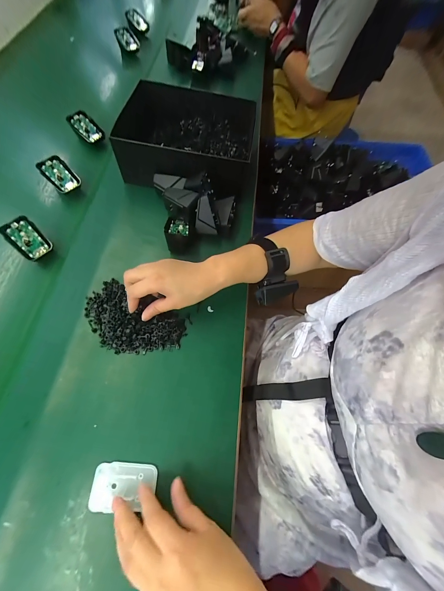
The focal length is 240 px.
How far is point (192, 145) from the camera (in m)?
0.421
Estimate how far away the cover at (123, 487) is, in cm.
26.5
